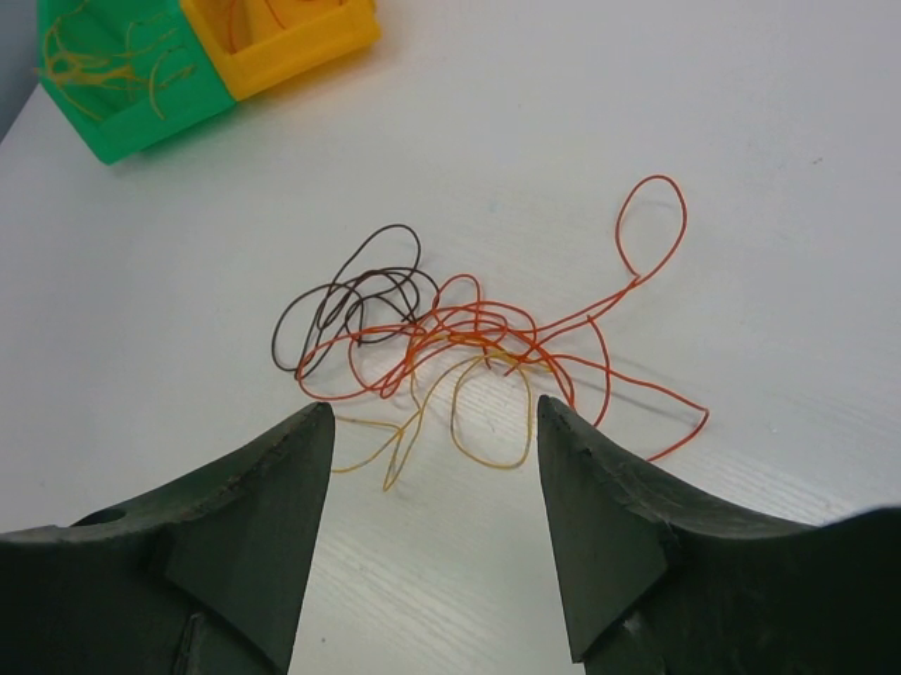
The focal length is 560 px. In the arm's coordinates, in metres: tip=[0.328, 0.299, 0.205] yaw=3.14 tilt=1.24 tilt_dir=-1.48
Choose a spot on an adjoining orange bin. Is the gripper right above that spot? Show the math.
Adjoining orange bin: at (263, 59)
Where the gripper would land: (529, 480)
Error right in the image ≈ -0.164 m
Error up in the image ≈ 0.295 m
Image right, in the arm's axes = (cos(yaw), sin(yaw)) = (cos(3.14), sin(3.14)) = (-1.000, 0.002)
Image up, in the arm's axes = (-sin(yaw), cos(yaw)) = (-0.002, -1.000)
Move = error right * image right + error up * image up = -0.164 * (-1.000, 0.002) + 0.295 * (-0.002, -1.000) = (0.163, -0.295) m
Goal = tip + move = (0.328, 0.299) + (0.163, -0.295) = (0.491, 0.004) m
Distance to move = sqrt(0.163^2 + (-0.295)^2) = 0.337 m
Lined up (within 0.02 m)? 0.337 >= 0.02, so no
